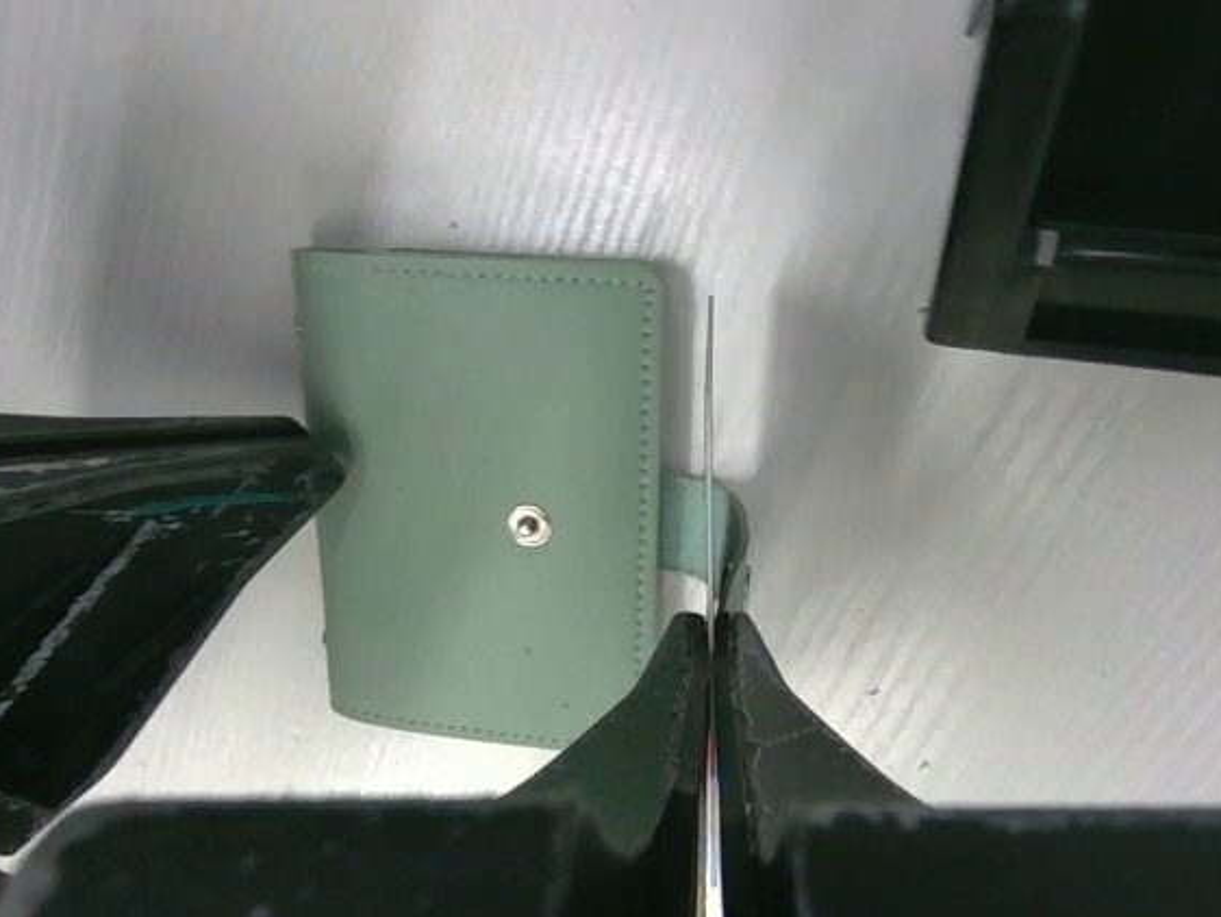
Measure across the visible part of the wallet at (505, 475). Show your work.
Real size ~ 10.5 cm
Edges: (486, 254), (529, 746)
Apparent size = sqrt((529 - 486)**2 + (746 - 254)**2) = 494 px
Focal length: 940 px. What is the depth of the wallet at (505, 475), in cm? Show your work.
Depth = focal length * real size / apparent size = 940 * 10.5 / 494 = 20.0 cm
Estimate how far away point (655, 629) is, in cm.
20.0
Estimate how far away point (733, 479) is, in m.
0.196
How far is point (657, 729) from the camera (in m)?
0.095
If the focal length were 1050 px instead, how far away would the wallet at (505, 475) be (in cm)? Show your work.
Depth = focal length * real size / apparent size = 1050 * 10.5 / 494 = 22.3 cm
